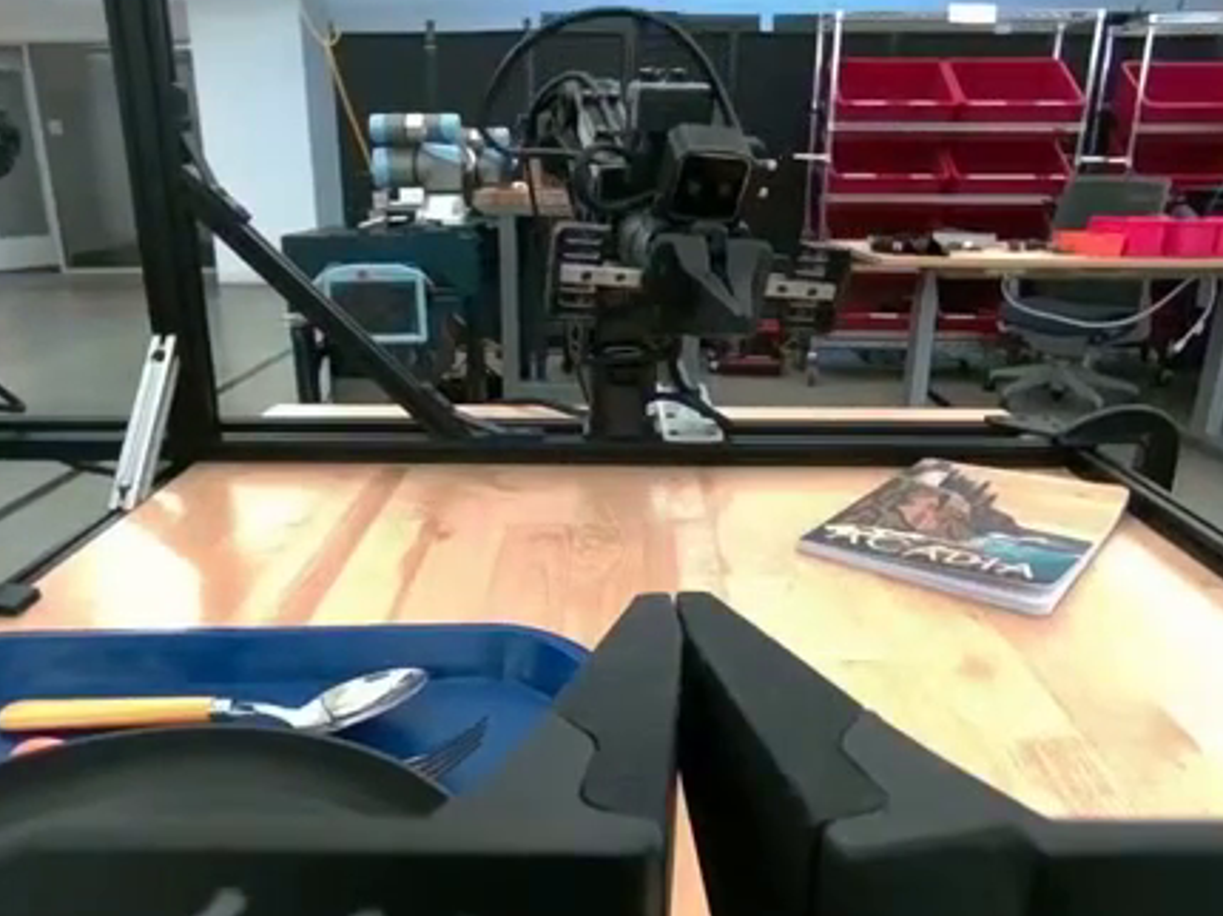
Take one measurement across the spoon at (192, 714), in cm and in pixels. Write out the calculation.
Real span ≈ 17.7 cm
Edges: (4, 731), (413, 696)
Span in pixels = √((413 − 4)² + (731 − 696)²) = 410 px
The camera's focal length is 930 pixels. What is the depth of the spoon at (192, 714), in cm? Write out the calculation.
Depth = focal length × real span / span in pixels = 930 × 17.7 / 410 = 40.1 cm
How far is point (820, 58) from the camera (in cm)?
424.3
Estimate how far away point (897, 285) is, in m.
4.215
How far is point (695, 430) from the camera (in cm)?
76.6
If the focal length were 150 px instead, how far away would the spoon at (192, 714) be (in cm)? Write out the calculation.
Depth = focal length × real span / span in pixels = 150 × 17.7 / 410 = 6.5 cm
